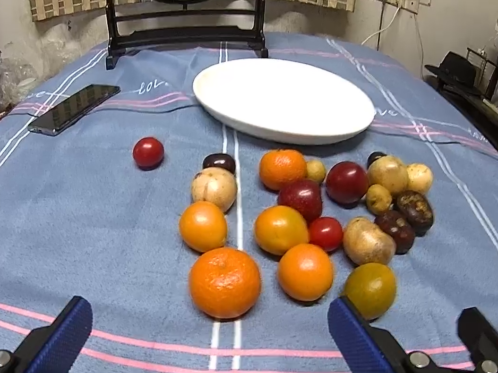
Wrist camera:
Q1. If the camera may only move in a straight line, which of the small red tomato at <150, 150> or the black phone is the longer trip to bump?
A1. the black phone

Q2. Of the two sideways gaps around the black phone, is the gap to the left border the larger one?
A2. no

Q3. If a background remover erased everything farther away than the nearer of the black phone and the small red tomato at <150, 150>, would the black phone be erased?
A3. yes

